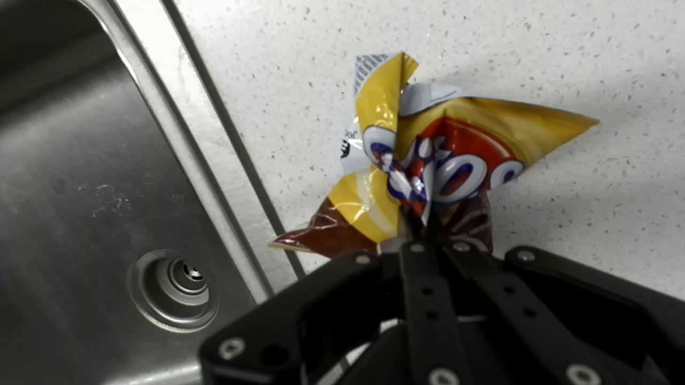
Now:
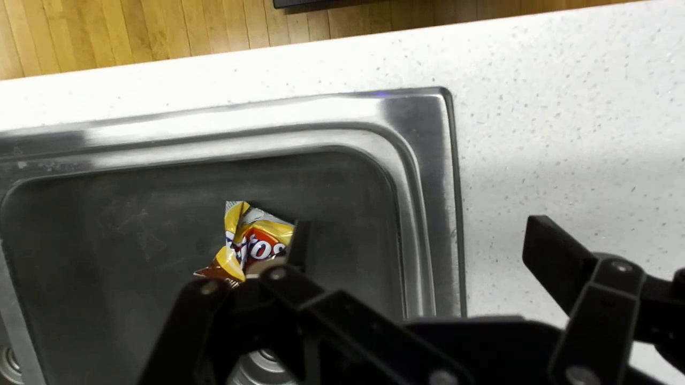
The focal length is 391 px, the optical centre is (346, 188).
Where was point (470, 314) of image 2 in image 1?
[254, 158]
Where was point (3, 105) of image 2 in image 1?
out of view
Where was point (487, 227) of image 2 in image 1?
[222, 34]
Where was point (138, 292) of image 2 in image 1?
[22, 249]
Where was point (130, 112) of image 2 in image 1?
out of view
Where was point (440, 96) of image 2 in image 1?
out of view
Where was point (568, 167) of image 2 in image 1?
out of view
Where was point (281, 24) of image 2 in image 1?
out of view
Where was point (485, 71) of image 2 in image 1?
out of view
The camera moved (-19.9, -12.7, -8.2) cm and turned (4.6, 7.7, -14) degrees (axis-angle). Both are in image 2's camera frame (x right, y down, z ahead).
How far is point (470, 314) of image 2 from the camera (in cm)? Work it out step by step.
Match in image 1: (254, 158)
Lens distortion: small
Without the rotation = (254, 158) rotated by (-4.6, -7.7, 14) degrees = (204, 160)
Disparity in x = 204 - 470 = -266 px
Pixels from centre = 204 - 346 = -142 px
Depth = (focal length * move right - pixels from centre * move ahead) / disparity = (391 * (-19.9) - (-142) * (-8.2)) / (-266) = (-7780.9 - 1164.4) / (-266) = -8945.3 / (-266) = 33.6 cm
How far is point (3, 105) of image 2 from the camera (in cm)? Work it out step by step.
Match in image 1: out of view, so can't triangulate
Depth: about 32.2 cm
